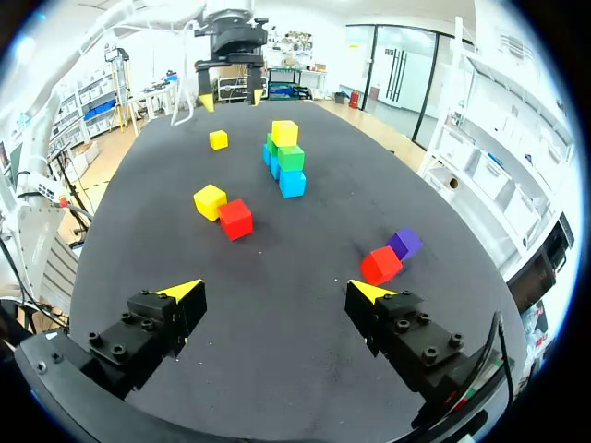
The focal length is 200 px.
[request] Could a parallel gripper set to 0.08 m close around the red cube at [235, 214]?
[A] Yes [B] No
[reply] A
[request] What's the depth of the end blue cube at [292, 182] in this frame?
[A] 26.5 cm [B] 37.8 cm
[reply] A
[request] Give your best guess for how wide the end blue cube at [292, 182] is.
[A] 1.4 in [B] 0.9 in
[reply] A
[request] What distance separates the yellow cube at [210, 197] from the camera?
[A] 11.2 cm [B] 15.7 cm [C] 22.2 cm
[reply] C
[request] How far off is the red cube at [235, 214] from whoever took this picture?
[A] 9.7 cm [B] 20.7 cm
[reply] B
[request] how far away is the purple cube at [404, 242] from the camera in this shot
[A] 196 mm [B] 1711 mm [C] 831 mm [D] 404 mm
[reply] A
